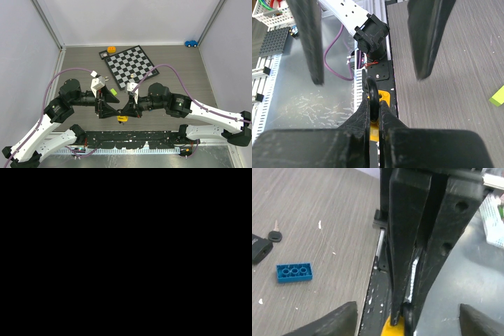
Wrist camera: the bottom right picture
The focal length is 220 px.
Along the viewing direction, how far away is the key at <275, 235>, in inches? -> 18.8 in
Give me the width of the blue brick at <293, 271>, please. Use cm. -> 3.9 cm
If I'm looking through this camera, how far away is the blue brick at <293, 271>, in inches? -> 17.6 in
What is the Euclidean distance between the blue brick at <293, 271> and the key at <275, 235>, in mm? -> 103 mm
